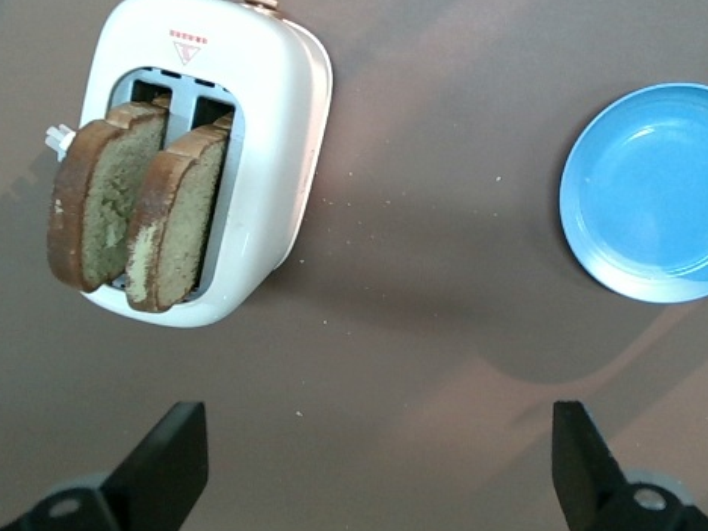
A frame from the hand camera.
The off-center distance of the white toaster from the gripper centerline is 85 millimeters to the left.
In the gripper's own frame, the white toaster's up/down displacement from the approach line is 86 millimeters up.
